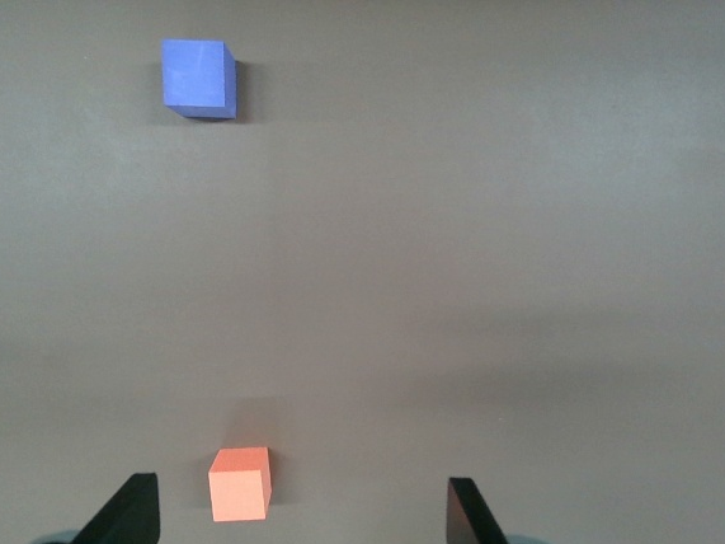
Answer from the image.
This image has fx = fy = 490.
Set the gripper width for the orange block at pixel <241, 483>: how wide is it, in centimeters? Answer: For the orange block at pixel <241, 483>, the width is 7 centimeters.
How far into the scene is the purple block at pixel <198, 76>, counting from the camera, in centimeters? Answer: The purple block at pixel <198, 76> lies at roughly 47 centimeters from the camera.
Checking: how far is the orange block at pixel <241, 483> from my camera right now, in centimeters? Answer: Measured from the camera, the orange block at pixel <241, 483> is 56 centimeters away.
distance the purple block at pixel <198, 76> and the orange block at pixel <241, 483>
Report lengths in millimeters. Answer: Taking depth into account, the purple block at pixel <198, 76> and the orange block at pixel <241, 483> are 434 millimeters apart.
